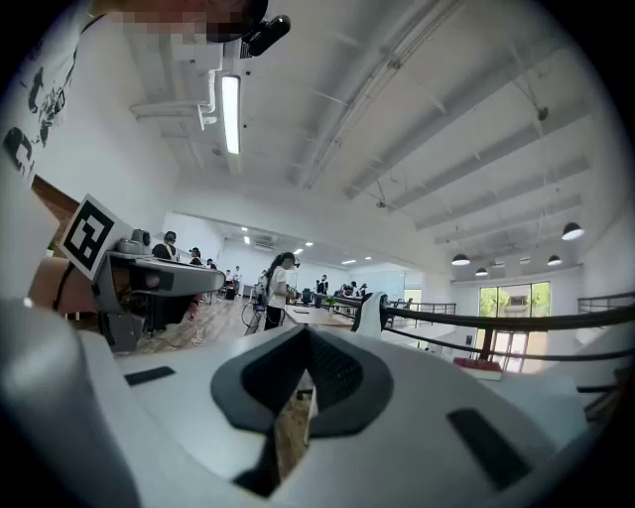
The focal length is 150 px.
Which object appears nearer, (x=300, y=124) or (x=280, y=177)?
(x=300, y=124)

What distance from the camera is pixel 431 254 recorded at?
15.167ft

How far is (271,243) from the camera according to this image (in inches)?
219.66

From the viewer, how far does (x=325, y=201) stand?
3.704 m

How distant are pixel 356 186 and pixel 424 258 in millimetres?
3525

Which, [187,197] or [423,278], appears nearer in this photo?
[187,197]

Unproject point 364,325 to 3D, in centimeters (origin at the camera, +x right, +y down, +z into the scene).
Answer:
(49.7, 69.2, 127.3)

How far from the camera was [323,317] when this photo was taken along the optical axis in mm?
1906

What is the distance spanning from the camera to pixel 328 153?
2.293 metres

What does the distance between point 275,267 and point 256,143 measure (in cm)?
236.3

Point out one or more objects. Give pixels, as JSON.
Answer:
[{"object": "red book", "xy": [478, 368]}]

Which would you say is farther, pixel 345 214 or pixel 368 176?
pixel 345 214

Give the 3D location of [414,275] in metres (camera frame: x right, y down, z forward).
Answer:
(3.791, 0.856, 4.850)

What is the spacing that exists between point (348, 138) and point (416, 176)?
1826 mm

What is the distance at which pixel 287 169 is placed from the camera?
9.902 ft

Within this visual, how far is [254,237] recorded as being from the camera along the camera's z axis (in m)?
5.421

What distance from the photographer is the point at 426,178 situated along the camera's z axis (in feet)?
9.011

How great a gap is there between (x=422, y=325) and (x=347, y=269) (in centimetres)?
337.8
